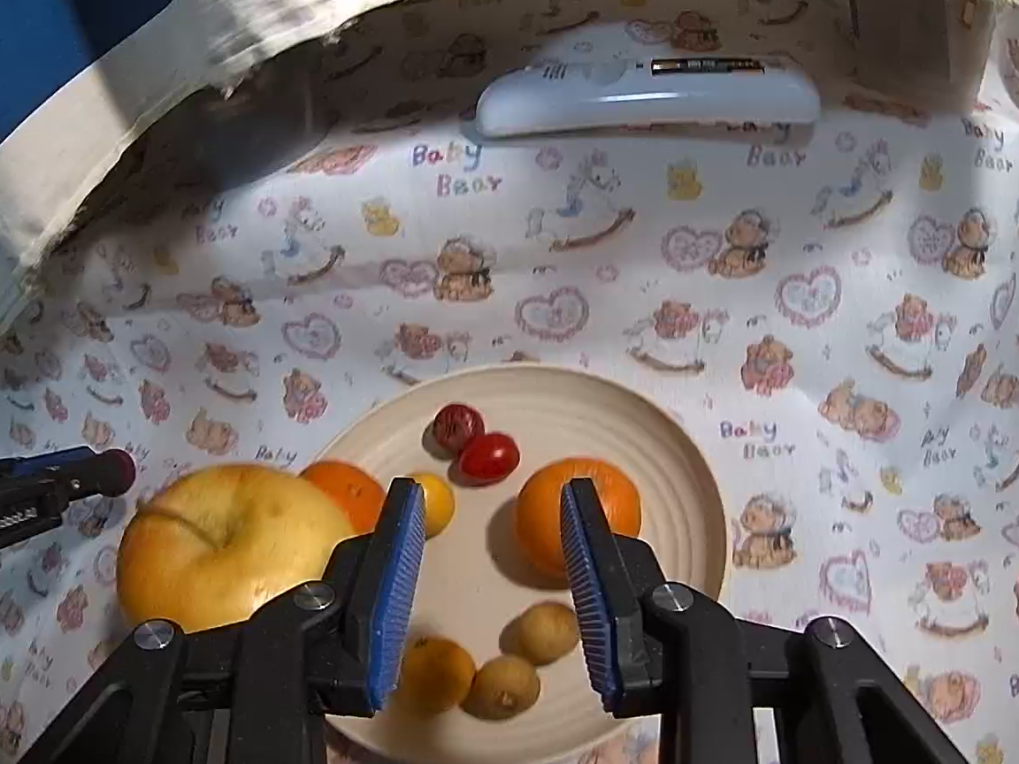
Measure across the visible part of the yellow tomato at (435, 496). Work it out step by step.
Actual size ≈ 2.7 cm
Opposite edges: (429, 472), (444, 530)
Size in the image = √((444 - 429)² + (530 - 472)²) = 60 px
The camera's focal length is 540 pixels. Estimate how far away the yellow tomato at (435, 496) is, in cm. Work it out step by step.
Distance from the camera = focal length · actual size / size in the image = 540 · 2.7 / 60 = 24.3 cm
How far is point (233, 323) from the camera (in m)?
0.286
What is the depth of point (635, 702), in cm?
6.2
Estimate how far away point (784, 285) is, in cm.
23.6
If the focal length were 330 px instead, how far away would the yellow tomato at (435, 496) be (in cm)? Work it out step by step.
Distance from the camera = focal length · actual size / size in the image = 330 · 2.7 / 60 = 14.9 cm
